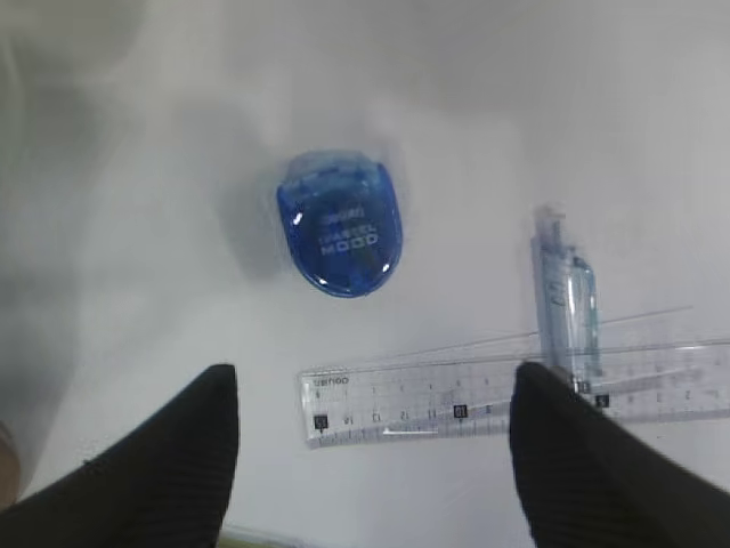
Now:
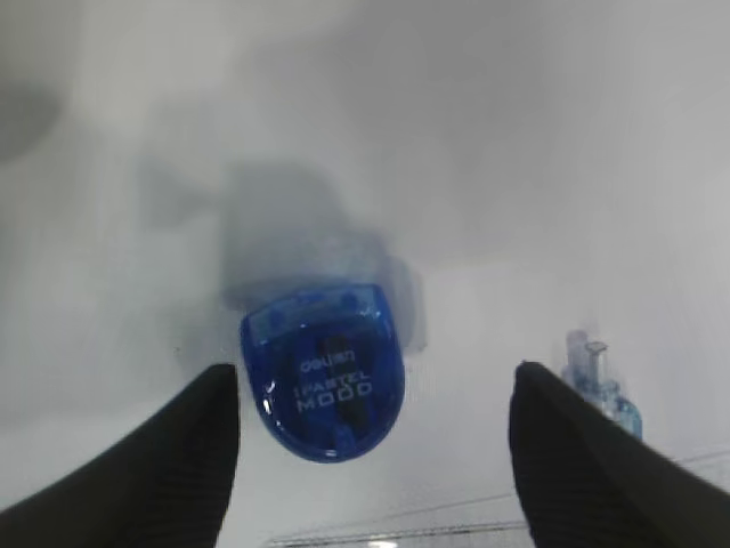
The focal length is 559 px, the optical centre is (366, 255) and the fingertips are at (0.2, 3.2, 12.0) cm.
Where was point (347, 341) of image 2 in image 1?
[358, 202]
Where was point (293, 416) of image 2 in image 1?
[318, 259]
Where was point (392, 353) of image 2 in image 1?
[393, 213]
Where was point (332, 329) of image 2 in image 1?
[346, 193]
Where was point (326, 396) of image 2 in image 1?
[343, 244]
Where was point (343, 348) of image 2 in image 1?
[355, 206]
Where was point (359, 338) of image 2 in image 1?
[367, 200]
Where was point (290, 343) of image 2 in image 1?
[314, 203]
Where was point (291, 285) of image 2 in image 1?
[313, 161]
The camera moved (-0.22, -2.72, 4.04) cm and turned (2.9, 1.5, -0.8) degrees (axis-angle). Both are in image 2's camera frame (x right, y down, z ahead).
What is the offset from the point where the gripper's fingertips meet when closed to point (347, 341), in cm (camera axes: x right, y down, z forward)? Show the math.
In image 1: (358, 202)
Lens distortion: small
Without the rotation = (358, 202) rotated by (-2.9, -1.5, 0.8) degrees = (344, 230)
Parallax in y = 230 - 341 = -111 px
Pixels from centre = 230 - 255 = -25 px
Depth = (focal length · move down - pixels from centre · move ahead) / parallax = (559 · (-2.72) - (-25) · 4.04) / (-111) = (-1520.48 - (-101)) / (-111) = -1419.48 / (-111) = 12.8 cm
Right of the camera = (x - centre x) · depth / focal length = (347 - 366) · 12.8 / 559 = -0.4 cm
Down from the camera = (y - centre y) · depth / focal length = (341 - 255) · 12.8 / 559 = 2.0 cm
From the fingertips = (right, down, depth) - fingertips = (-0.4, 2.0, 12.8) - (0.2, 3.2, 12.0) = (-0.6, -1.2, 0.8) cm
Between the fingers? maybe
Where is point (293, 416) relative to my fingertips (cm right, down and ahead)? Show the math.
In image 1: (318, 259)
Lens distortion: small
Without the rotation = (318, 259) rotated by (-2.9, -1.5, 0.8) degrees = (303, 287)
Parallax in y = 287 - 416 = -129 px
Pixels from centre = 287 - 255 = 32 px
Depth = (focal length · move down - pixels from centre · move ahead) / parallax = (559 · (-2.72) - 32 · 4.04) / (-129) = (-1520.48 - 129.28) / (-129) = -1649.76 / (-129) = 12.8 cm
Right of the camera = (x - centre x) · depth / focal length = (293 - 366) · 12.8 / 559 = -1.7 cm
Down from the camera = (y - centre y) · depth / focal length = (416 - 255) · 12.8 / 559 = 3.7 cm
From the fingertips = (right, down, depth) - fingertips = (-1.7, 3.7, 12.8) - (0.2, 3.2, 12.0) = (-1.9, 0.5, 0.8) cm
Between the fingers? maybe
